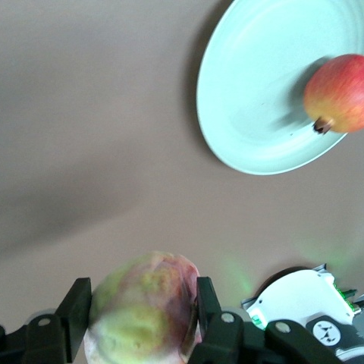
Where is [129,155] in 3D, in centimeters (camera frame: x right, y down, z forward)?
(-5.9, -2.9, 32.6)

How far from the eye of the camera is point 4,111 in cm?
26.1

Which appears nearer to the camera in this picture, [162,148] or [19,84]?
[19,84]

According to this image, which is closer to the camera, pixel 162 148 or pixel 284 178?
pixel 162 148

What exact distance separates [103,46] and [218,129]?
5.69 inches

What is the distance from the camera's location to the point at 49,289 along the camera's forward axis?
400 mm

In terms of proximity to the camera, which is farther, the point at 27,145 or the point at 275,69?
the point at 275,69

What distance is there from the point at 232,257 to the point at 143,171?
0.771 feet

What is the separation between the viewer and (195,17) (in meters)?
0.270

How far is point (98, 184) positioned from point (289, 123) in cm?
24.2

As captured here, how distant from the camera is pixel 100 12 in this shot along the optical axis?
9.60 inches

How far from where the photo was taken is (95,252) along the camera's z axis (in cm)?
38.8

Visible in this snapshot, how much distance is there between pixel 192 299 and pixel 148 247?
0.274 meters

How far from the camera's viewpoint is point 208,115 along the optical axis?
31.3 centimetres

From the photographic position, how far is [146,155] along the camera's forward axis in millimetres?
333

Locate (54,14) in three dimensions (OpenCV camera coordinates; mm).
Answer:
(-105, -138, 234)

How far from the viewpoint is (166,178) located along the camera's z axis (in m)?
0.359
